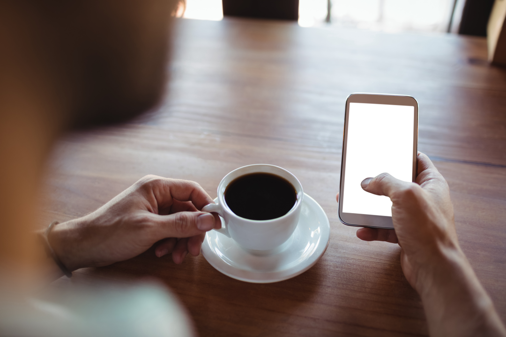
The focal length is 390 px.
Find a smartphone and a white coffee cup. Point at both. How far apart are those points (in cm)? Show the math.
Smartphone: pixel (375, 152), depth ≈ 44.6 cm
White coffee cup: pixel (255, 227), depth ≈ 37.5 cm
Gap in the image plane ≈ 15.7 cm
Depth gap = 44.6 - 37.5 = 7.1 cm
Total distance = sqrt(gap in the image plane^2 + depth gap^2) = sqrt(15.7^2 + 7.1^2) = 17.2 cm
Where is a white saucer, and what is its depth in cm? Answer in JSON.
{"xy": [279, 261], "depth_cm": 40.8}
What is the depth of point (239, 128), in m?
0.623
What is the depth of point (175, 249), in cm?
42.8
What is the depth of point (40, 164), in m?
0.564
